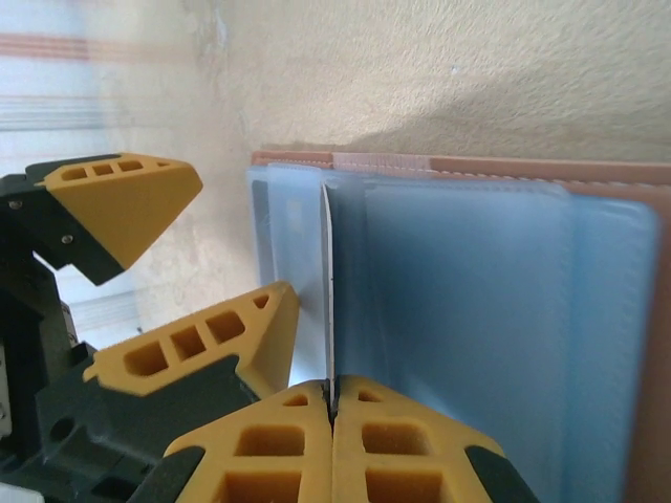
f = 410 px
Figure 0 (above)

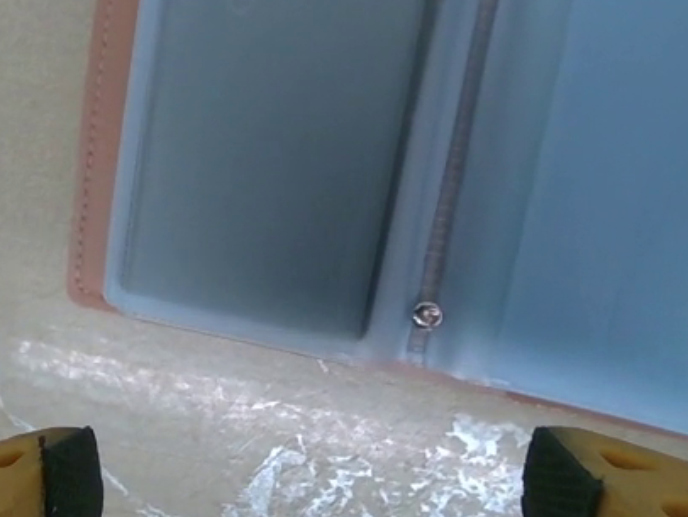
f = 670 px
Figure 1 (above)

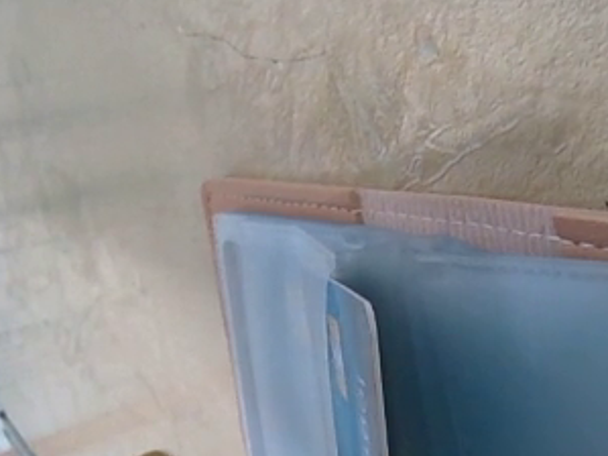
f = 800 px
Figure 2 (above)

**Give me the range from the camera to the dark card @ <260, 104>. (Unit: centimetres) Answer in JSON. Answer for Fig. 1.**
{"result_cm": 13.3}

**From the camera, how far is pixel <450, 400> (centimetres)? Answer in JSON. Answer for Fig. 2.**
{"result_cm": 10.4}

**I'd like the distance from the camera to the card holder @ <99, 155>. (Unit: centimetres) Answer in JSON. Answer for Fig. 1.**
{"result_cm": 14.8}

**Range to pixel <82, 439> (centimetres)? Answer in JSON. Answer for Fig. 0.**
{"result_cm": 9.9}

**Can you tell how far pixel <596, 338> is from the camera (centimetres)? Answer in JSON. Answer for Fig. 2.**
{"result_cm": 8.1}

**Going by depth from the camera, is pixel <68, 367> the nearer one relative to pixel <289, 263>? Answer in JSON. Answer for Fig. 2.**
{"result": false}

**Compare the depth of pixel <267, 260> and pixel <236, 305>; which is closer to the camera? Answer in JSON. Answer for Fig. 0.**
{"result": "pixel <236, 305>"}

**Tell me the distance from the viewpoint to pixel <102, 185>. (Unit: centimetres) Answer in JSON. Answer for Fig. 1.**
{"result_cm": 14.9}

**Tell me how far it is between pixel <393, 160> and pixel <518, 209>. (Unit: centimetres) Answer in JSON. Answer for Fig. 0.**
{"result_cm": 4.1}

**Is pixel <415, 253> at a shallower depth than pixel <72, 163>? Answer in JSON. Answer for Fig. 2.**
{"result": true}

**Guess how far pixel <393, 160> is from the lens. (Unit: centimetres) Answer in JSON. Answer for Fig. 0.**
{"result_cm": 10.8}

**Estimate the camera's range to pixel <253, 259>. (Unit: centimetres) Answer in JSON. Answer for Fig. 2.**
{"result_cm": 15.1}

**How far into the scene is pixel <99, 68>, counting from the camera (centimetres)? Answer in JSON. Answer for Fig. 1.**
{"result_cm": 14.4}

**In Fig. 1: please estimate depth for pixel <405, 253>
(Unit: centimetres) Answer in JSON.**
{"result_cm": 13.9}

